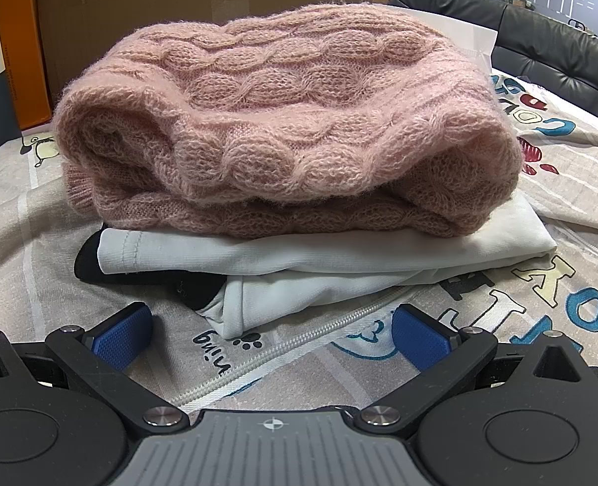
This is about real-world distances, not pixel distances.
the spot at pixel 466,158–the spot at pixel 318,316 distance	84 mm
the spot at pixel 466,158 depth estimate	121 mm
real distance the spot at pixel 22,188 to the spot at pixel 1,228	77 mm
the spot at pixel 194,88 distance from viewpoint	158 mm
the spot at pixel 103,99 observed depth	108 mm
